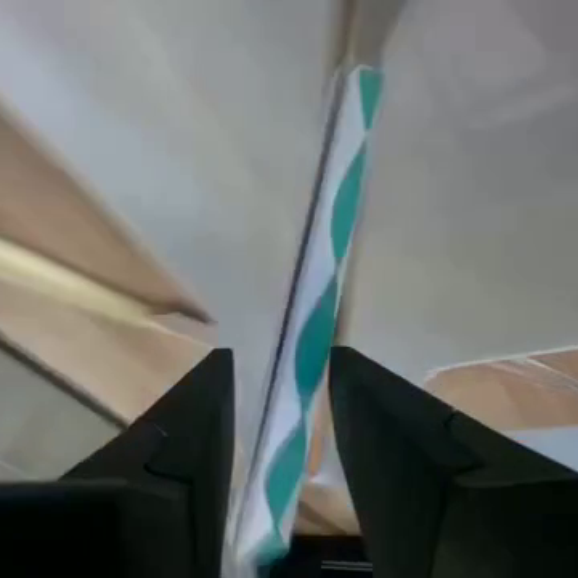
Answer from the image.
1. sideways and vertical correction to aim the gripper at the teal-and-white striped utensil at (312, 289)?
0.003m right, 0.018m up.
